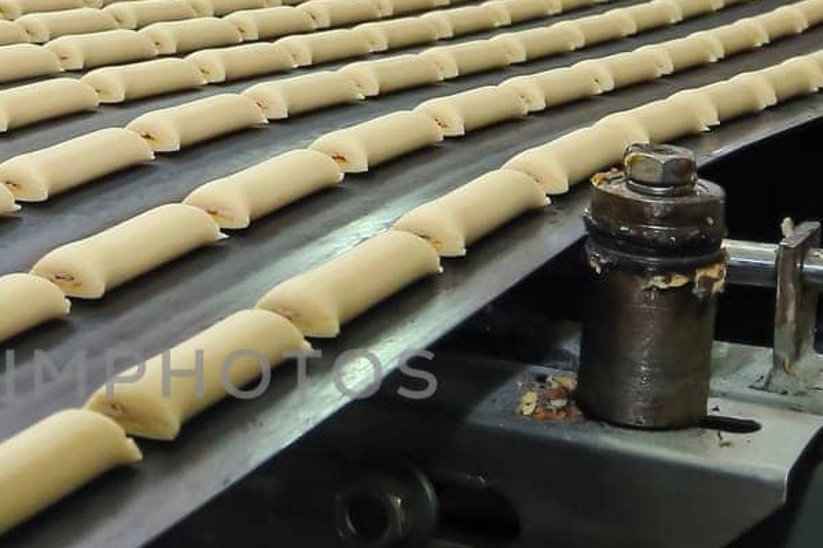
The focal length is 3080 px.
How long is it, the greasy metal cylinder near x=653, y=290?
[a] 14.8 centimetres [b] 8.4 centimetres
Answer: b
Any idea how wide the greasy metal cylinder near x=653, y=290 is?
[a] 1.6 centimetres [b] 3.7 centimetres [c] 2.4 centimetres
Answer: b
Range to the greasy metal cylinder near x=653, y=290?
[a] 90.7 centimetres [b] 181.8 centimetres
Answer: a
